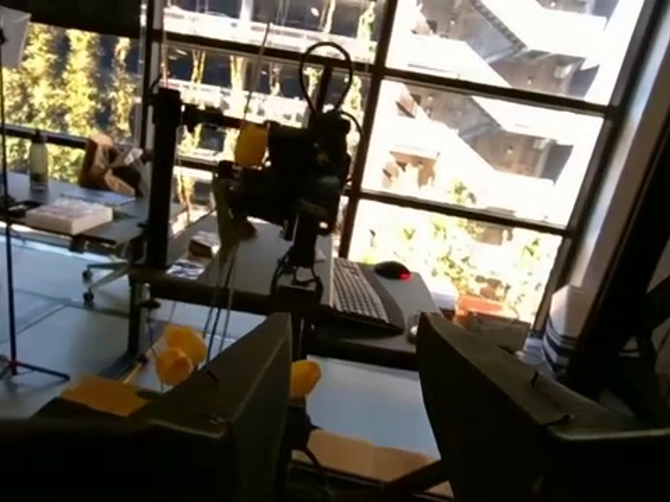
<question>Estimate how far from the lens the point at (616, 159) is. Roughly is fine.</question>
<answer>318 cm</answer>
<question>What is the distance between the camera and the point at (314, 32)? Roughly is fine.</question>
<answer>313 cm</answer>
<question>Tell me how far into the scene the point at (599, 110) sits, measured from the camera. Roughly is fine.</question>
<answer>322 cm</answer>
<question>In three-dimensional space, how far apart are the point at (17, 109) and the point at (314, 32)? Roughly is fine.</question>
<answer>228 cm</answer>
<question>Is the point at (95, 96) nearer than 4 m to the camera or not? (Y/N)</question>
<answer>Y</answer>
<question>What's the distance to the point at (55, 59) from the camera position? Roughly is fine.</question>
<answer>313 cm</answer>
